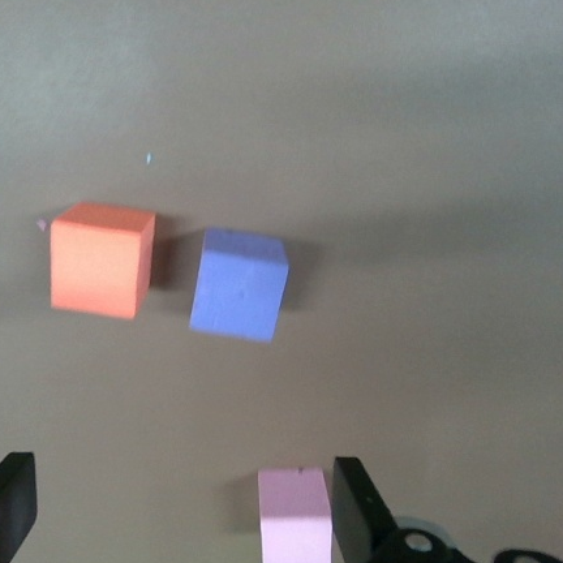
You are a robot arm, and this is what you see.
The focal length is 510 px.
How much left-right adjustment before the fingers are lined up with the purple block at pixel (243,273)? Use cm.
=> Estimate: 2.8 cm to the right.
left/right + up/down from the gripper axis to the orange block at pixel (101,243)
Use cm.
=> Move 6.8 cm to the left and 7.9 cm up.
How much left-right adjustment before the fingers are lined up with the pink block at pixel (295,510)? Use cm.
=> Estimate: 7.8 cm to the right.
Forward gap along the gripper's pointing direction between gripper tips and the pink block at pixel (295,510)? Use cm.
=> 26.0 cm.
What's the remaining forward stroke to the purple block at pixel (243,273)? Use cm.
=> That'd be 18.4 cm.
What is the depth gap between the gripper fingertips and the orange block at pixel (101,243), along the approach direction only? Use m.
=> Approx. 0.183 m.
